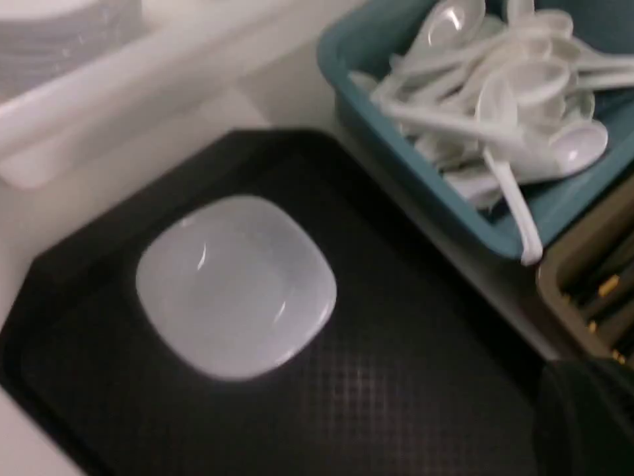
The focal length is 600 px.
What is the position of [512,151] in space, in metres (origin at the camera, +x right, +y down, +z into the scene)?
(0.145, -0.064, 0.435)

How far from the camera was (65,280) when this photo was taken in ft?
1.38

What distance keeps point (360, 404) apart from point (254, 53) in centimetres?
29.5

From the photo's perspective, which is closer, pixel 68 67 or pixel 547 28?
pixel 68 67

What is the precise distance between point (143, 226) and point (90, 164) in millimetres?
62

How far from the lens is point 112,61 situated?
34.1 cm

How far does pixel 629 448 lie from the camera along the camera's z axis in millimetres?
81

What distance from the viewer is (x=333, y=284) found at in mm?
434

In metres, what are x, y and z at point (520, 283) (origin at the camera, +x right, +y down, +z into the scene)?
(0.171, 0.039, 0.492)

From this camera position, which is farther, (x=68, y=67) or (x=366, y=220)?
(x=366, y=220)

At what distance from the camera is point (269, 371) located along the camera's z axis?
435 millimetres

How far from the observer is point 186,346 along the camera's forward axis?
42.0cm

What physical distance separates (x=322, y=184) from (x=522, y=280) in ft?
0.61

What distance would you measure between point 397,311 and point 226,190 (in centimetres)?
16.2

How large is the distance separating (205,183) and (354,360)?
174mm

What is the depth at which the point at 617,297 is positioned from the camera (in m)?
0.49

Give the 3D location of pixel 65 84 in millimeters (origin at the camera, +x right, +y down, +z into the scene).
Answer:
(-133, -81, 333)

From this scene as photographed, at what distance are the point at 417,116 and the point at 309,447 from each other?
0.25 metres

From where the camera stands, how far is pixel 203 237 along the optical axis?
446 mm

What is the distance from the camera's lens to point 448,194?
399mm
